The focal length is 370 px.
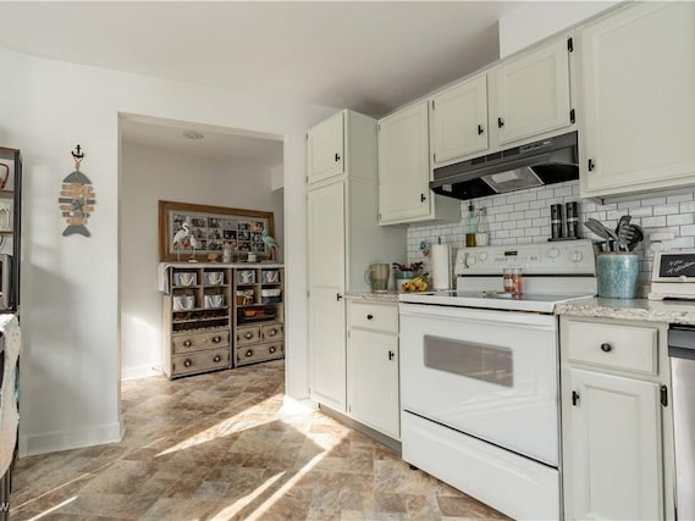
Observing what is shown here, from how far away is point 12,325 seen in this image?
4.23 feet

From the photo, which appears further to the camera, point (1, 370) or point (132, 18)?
point (132, 18)

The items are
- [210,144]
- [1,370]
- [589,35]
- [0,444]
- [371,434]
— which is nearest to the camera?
[0,444]

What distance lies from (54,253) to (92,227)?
261 millimetres

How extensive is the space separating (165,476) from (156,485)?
80mm

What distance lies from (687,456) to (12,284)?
9.85ft

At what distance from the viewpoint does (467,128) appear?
87.8 inches

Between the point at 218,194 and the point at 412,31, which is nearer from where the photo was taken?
the point at 412,31

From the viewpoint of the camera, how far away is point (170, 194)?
4.14 m

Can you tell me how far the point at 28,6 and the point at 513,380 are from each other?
117 inches

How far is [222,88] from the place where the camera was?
9.14 ft

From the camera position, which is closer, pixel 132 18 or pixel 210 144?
pixel 132 18

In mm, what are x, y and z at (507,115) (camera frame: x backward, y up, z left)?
(-2053, 789, -863)

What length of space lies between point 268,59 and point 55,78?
135 cm

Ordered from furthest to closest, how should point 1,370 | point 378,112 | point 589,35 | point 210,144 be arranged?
point 210,144, point 378,112, point 589,35, point 1,370

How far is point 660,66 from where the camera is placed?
1.55 meters

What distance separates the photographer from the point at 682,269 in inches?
61.8

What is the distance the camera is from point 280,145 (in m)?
4.10

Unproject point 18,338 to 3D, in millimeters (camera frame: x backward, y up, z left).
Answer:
(-1419, -310, 1307)

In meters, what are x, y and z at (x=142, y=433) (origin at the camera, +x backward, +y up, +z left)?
(-2.47, -1.18, 1.40)

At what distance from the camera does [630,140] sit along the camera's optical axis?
1.64 meters

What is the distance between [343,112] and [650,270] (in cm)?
202

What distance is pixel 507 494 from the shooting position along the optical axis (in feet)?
5.33
